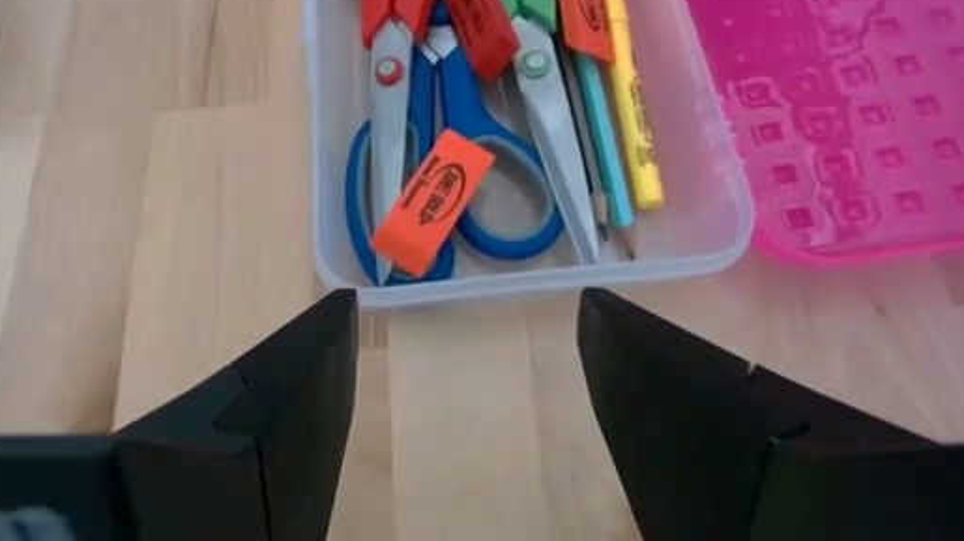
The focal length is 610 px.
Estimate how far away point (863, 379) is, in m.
0.189
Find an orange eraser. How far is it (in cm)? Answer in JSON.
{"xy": [437, 193], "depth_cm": 19.9}
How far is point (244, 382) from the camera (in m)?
0.069
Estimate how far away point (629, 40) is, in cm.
23.1
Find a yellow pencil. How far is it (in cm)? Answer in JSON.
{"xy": [624, 73], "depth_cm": 22.5}
